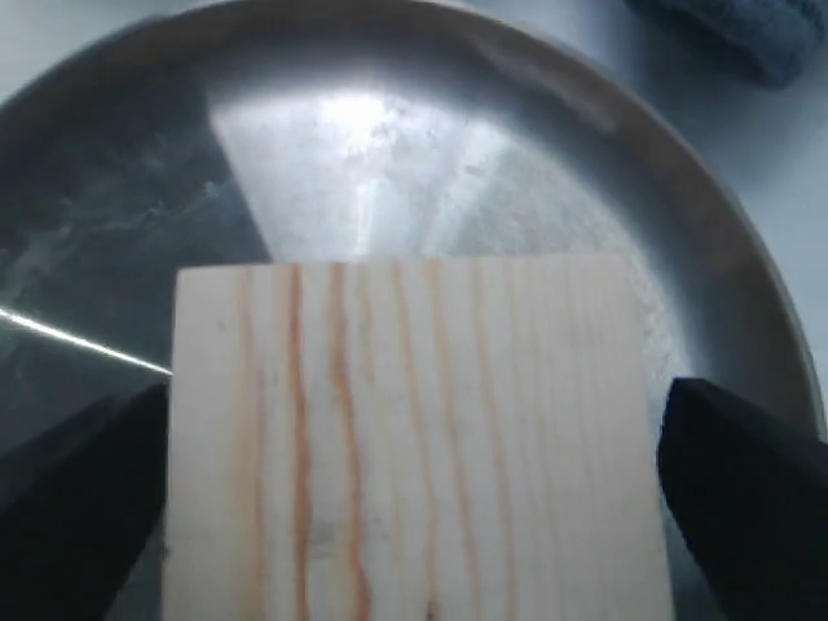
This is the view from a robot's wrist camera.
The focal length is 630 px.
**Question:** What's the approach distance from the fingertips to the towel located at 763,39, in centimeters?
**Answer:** 9.8

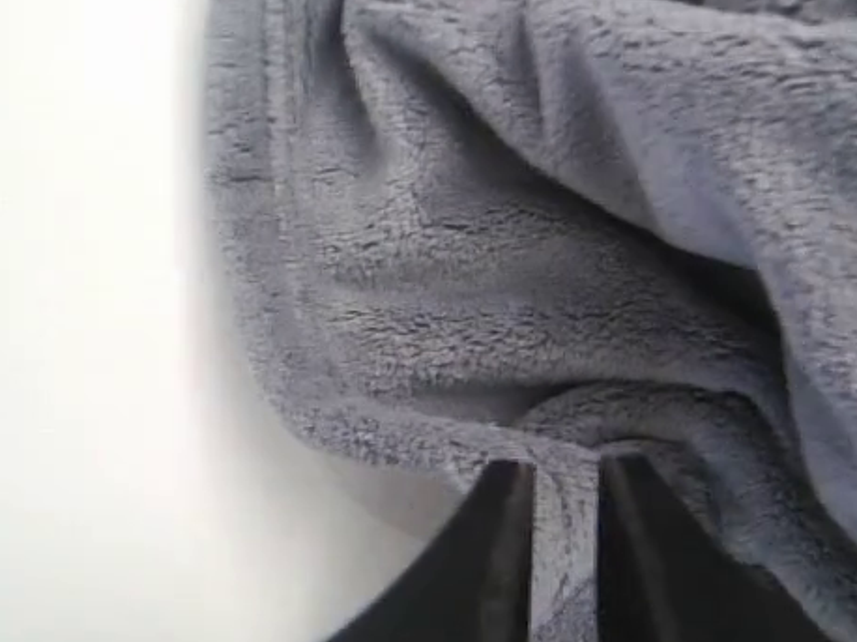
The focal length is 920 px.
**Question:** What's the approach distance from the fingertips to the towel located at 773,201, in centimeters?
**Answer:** 5.7

